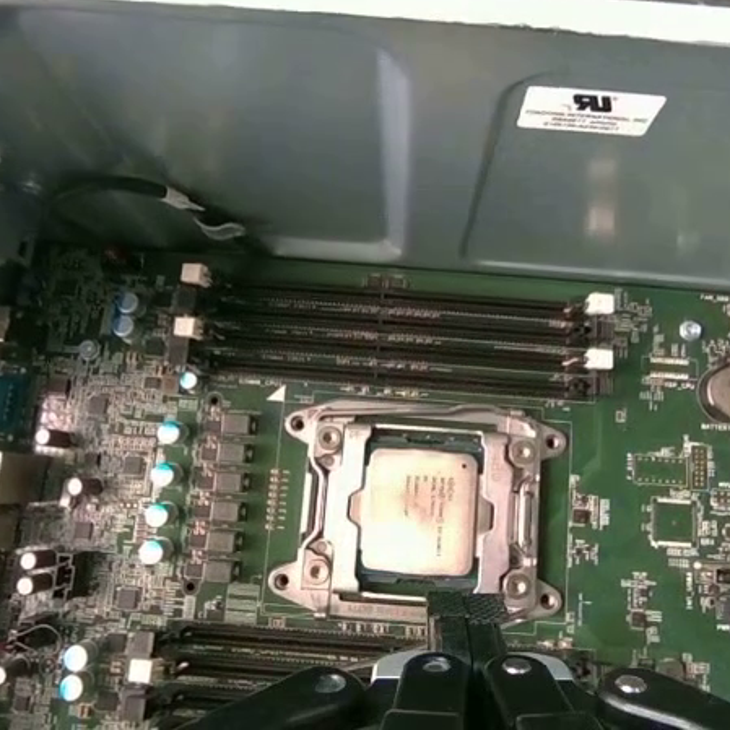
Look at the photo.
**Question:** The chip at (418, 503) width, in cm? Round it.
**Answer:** 4 cm

